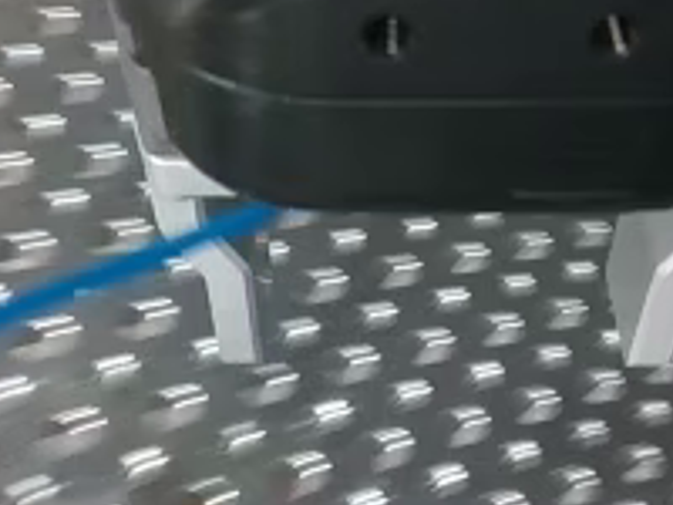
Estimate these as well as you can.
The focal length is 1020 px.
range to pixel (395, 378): 8.6 inches
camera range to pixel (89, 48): 9.5 inches
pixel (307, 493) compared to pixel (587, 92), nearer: Pixel (587, 92)
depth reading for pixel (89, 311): 8.0 inches
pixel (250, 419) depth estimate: 8.0 inches
